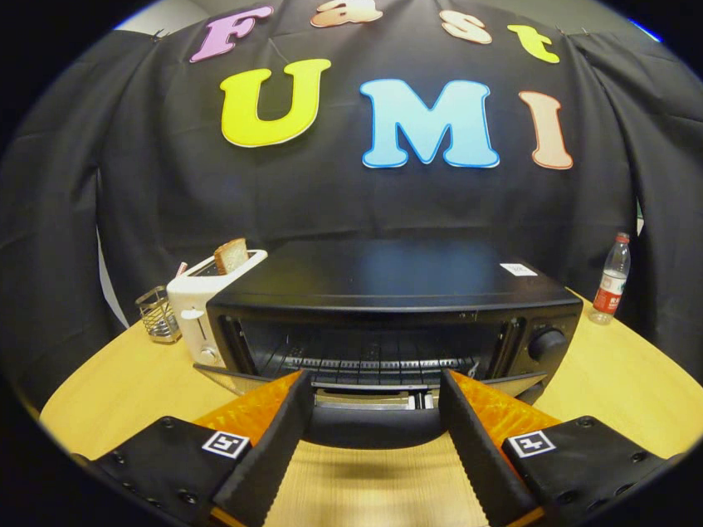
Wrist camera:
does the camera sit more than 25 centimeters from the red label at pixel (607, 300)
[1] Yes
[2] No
1
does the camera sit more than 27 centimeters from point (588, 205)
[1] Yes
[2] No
1
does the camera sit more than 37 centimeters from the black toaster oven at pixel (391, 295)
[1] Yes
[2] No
2
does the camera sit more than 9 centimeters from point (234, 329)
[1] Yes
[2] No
1
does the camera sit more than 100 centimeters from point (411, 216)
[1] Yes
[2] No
2
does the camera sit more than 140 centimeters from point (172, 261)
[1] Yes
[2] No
2
